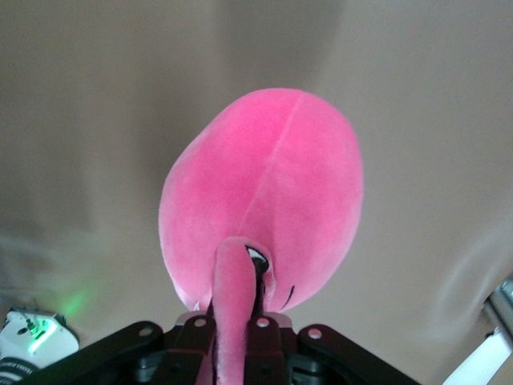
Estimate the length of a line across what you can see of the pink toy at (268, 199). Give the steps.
Actual size ≈ 15.1 cm
Edges: (183, 301), (340, 114)
Apparent size = √((340 − 183)² + (301 − 114)²) = 244 px
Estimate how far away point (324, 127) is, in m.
0.188
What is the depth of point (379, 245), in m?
0.559
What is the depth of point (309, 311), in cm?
67.3
